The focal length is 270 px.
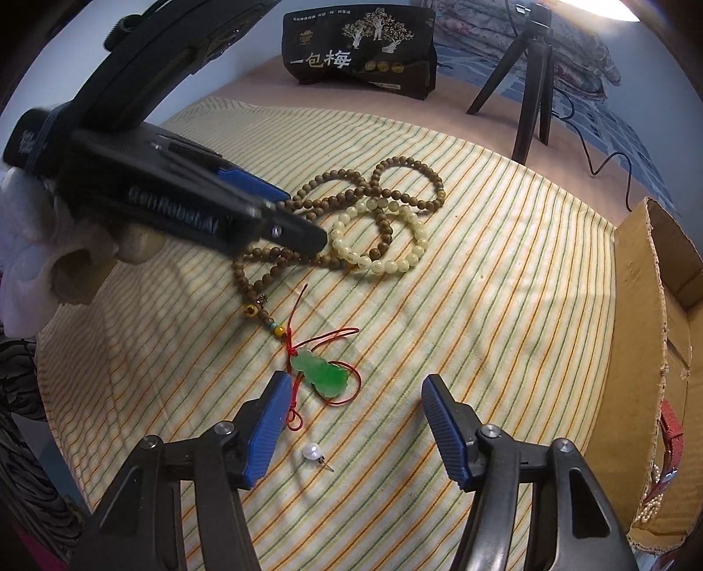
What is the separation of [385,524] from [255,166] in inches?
11.09

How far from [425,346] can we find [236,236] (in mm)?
104

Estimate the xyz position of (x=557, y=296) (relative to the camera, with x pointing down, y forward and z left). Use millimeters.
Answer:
(-6, 144, -137)

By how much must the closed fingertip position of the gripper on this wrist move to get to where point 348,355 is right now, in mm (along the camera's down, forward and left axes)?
(-11, 9, 4)

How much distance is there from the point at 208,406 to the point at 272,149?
23.2 cm

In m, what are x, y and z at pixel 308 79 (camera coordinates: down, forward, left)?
(-0.359, 0.314, 0.072)

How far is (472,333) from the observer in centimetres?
13.8

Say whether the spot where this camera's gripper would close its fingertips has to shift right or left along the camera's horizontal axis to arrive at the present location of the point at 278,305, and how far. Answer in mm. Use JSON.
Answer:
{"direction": "left", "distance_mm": 44}

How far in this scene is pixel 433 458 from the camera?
0.370 feet

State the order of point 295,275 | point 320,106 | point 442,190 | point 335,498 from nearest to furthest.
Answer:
point 335,498
point 295,275
point 442,190
point 320,106

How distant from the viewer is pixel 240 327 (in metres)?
0.146

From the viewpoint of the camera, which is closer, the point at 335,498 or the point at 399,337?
the point at 335,498

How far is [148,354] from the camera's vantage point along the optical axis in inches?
5.64

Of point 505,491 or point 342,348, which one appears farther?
point 342,348

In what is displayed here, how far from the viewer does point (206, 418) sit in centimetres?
12.5

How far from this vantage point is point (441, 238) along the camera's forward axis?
16.7cm

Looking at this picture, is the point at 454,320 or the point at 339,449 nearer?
the point at 339,449

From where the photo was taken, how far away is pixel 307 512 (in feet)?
0.339

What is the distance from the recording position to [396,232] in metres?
0.171

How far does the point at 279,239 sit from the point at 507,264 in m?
0.141

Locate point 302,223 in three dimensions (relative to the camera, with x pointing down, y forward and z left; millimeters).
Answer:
(-43, 135, 27)

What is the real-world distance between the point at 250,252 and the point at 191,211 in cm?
9.6

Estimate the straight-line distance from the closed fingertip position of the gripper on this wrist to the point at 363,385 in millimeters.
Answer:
6

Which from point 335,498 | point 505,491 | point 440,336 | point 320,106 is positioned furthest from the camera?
point 320,106

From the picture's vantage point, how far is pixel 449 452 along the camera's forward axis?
7.5 centimetres

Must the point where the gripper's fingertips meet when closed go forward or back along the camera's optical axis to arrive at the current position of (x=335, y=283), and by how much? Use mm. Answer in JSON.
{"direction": "forward", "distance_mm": 27}

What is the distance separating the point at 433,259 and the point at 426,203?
0.049 m
